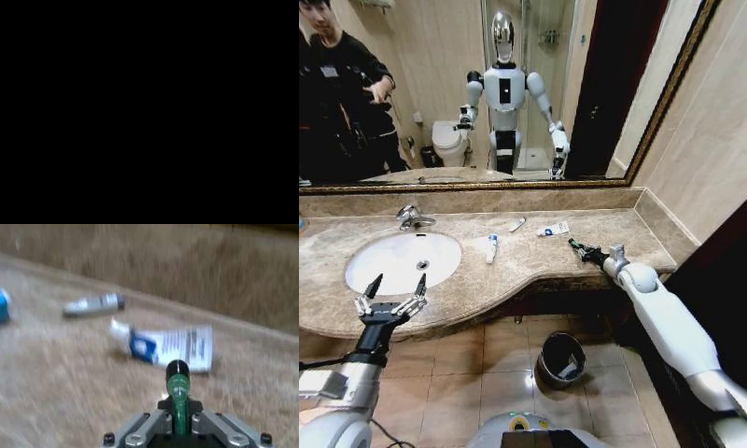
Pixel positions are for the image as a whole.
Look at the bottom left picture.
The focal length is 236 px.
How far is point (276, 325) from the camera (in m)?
0.418
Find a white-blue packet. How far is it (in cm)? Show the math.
Position in the image: (172, 347)
Endpoints: (116, 343), (212, 349)
Size in pixels = √((212 − 116)² + (349 − 343)²) = 96 px
True size ≈ 13.5 cm
Depth = focal length × true size / size in pixels = 236 × 13.5 / 96 = 33.2 cm
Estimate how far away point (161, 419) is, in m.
0.167
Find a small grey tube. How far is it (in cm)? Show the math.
Position in the image: (94, 305)
Endpoints: (62, 310), (125, 300)
Size in pixels = √((125 − 62)² + (310 − 300)²) = 64 px
True size ≈ 11.2 cm
Depth = focal length × true size / size in pixels = 236 × 11.2 / 64 = 41.3 cm
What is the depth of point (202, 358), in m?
0.323
